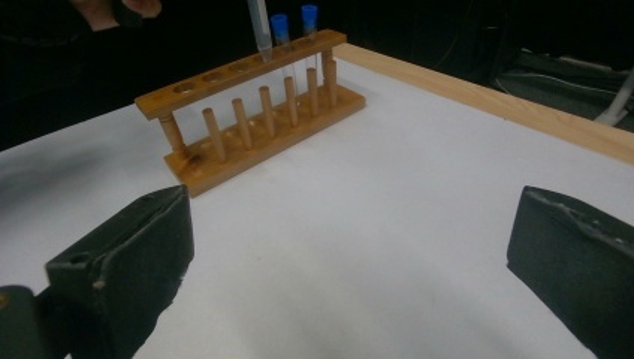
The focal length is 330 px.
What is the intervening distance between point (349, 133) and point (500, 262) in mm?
205

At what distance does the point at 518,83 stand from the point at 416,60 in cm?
60.8

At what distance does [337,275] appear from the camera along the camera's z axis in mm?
242

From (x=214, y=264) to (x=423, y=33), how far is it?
1.465 m

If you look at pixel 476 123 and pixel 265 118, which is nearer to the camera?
pixel 265 118

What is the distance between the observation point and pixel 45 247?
0.287 meters

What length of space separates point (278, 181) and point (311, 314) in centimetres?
14.2

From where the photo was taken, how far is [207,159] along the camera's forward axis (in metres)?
0.339

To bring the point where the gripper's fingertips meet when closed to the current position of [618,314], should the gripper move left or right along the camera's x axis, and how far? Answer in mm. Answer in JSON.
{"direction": "right", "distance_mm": 48}

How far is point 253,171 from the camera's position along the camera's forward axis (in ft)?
1.121

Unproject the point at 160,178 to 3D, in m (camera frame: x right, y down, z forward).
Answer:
(-0.166, 0.000, 0.346)

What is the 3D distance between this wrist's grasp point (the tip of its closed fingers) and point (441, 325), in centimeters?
14.9

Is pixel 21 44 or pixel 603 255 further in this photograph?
pixel 21 44

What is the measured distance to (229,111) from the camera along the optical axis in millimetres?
438

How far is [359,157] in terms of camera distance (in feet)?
1.129

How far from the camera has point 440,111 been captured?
39.8cm

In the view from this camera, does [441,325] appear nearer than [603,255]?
No

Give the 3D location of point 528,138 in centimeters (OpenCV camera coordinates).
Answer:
(22.6, -4.3, 34.4)

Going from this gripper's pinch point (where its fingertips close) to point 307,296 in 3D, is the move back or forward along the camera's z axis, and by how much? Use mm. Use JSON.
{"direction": "forward", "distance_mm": 120}

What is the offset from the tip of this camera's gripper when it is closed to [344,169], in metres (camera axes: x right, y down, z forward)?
(0.020, -0.016, 0.220)

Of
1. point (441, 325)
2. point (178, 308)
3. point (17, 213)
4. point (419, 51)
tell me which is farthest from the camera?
point (419, 51)

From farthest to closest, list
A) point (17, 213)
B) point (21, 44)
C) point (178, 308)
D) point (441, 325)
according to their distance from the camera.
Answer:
1. point (17, 213)
2. point (21, 44)
3. point (178, 308)
4. point (441, 325)

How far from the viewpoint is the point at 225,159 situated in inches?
13.07

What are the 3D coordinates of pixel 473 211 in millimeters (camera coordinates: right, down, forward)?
(134, 28, 277)

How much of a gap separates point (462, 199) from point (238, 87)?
0.354 m

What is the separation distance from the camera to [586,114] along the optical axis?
1.424 metres

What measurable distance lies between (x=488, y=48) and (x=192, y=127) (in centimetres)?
153.4
